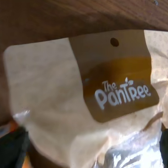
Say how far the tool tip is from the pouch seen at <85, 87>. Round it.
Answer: about 3 cm
